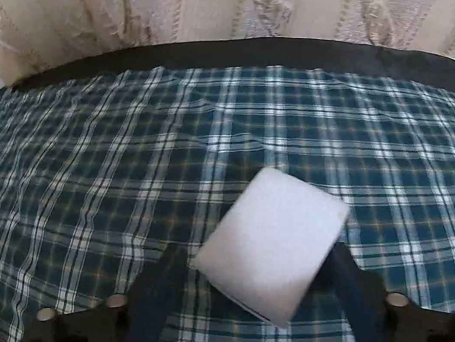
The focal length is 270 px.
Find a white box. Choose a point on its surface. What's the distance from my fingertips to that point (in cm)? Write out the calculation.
Where the fingertips would meet: at (258, 246), depth ~ 13.1 cm
White box: at (273, 245), depth ~ 10.3 cm
Forward = object depth - fingertip depth = 10.3 - 13.1 = -2.8 cm
Right of the fingertips ~ 0.6 cm
Down from the fingertips ~ -0.8 cm
Straight-line distance = sqrt(forward**2 + right**2 + down**2) = sqrt((-2.8)**2 + 0.6**2 + (-0.8)**2) = 3.0 cm
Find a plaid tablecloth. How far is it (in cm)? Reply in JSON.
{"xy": [83, 202], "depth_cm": 14.4}
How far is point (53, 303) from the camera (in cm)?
10.2
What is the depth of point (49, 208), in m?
0.14
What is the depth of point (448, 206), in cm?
14.5
